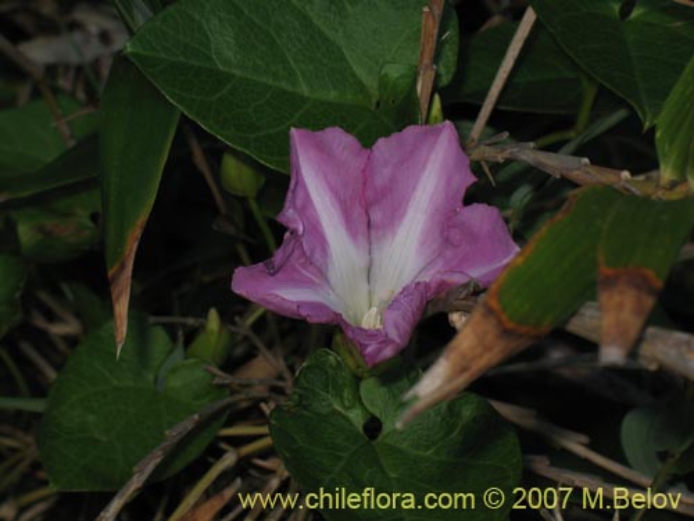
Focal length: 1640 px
camera-to-heart-shaped leaf at [121, 409] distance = 12.7 inches
sensor-to-green leaf at [131, 171] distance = 11.8 inches
measured distance the green leaf at [131, 171] to the dry stick at [566, 441] = 3.9 inches
farther item, pixel [525, 270] vs the dry stick at [566, 441] = The dry stick at [566, 441]
the plant stem at [503, 72] camera depth = 12.6 inches
camera-to-trumpet-shaped flower at [376, 234] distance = 11.5 inches
